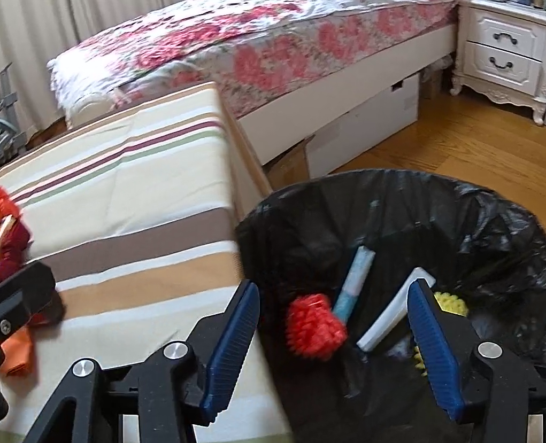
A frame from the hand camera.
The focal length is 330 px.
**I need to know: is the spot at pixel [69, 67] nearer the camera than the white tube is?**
No.

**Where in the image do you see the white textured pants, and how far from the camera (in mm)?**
I can't see the white textured pants here.

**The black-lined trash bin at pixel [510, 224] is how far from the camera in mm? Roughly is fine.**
Around 217 mm.

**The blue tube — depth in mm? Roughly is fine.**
Around 301 mm.

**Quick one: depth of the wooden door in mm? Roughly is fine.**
I can't find the wooden door in this picture.

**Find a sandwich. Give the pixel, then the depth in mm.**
I don't see any sandwich in this image.

